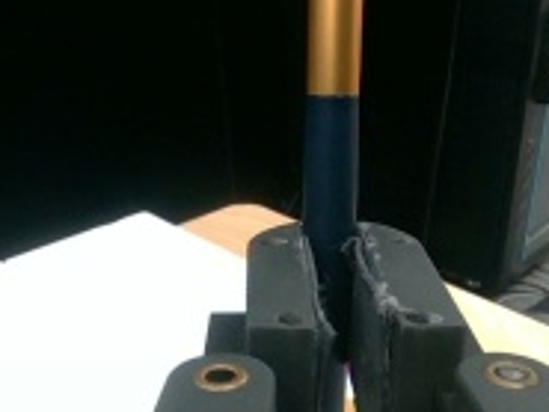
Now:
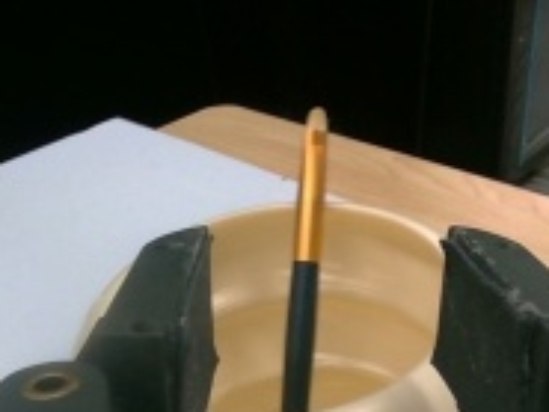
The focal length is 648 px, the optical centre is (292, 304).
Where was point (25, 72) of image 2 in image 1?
[51, 144]
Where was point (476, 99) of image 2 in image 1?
[483, 194]
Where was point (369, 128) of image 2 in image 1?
[377, 214]
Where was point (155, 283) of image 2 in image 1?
on the gripper
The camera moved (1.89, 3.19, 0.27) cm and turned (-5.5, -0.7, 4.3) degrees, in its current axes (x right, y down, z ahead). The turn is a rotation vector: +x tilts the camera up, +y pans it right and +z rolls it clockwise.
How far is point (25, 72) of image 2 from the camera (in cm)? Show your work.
Same point in image 1: (51, 144)
Lens distortion: small
Corrected for the turn = (51, 144) rotated by (5.5, 0.7, -4.3) degrees = (40, 96)
Disparity in y = 96 - 72 = 24 px
Pixels from centre = 96 - 304 = -208 px
Depth = (focal length * move down - pixels from centre * move ahead) / disparity = (648 * 3.19 - (-208) * 0.27) / 24 = (2067.12 - (-56.16)) / 24 = 2123.28 / 24 = 88.5 cm
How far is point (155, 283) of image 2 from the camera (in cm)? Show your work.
Same point in image 1: it moves with the camera, so can't triangulate
Estimated depth ≈ 9.0 cm
